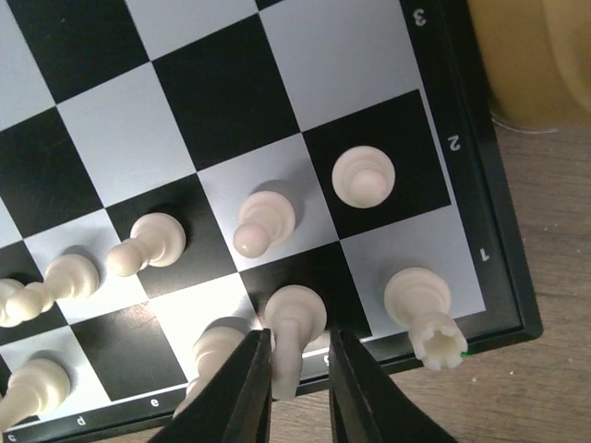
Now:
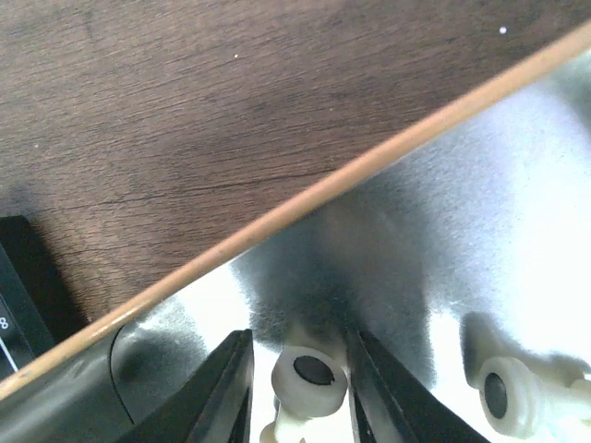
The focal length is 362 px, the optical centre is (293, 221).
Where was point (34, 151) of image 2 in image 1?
out of view
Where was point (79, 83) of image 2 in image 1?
out of view
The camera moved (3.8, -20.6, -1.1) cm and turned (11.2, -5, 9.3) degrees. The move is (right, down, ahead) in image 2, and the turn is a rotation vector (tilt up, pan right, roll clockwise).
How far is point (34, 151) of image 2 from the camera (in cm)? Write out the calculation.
In image 1: out of view, so can't triangulate
Estimated depth ≈ 12.0 cm
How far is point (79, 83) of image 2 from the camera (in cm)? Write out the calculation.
In image 1: out of view, so can't triangulate
Estimated depth ≈ 11.5 cm
